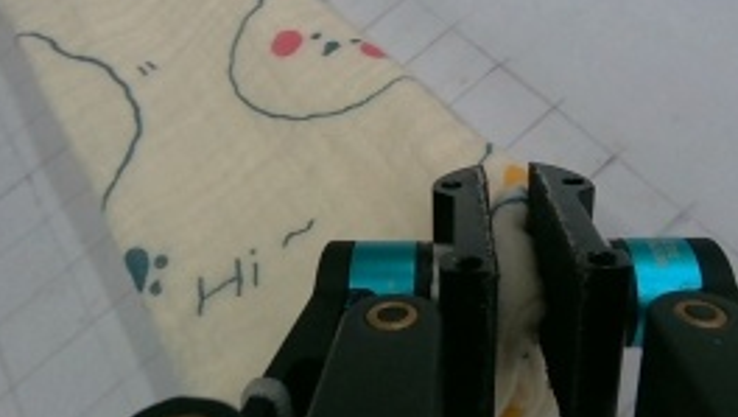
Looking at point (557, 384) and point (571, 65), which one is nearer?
point (557, 384)

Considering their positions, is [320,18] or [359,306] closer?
[359,306]

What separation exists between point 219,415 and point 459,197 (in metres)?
0.045

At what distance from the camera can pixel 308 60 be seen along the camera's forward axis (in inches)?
5.45

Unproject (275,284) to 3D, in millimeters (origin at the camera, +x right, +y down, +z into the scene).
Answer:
(-16, 13, 111)

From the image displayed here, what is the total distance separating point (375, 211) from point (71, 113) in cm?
9.9

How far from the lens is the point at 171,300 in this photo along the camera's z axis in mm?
120

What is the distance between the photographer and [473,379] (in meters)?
0.075

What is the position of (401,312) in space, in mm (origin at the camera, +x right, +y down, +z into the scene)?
(4, 12, 70)

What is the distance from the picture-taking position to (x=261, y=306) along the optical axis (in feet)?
0.357

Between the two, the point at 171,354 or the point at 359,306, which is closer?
the point at 359,306

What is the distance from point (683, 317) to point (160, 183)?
0.110 meters

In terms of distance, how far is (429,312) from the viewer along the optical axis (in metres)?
0.068

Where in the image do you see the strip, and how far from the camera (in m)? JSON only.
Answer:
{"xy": [199, 141], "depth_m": 0.141}

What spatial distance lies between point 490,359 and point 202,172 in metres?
0.083

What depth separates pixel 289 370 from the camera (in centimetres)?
7.2

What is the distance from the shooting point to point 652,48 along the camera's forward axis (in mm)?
137

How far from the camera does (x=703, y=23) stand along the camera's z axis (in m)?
0.135
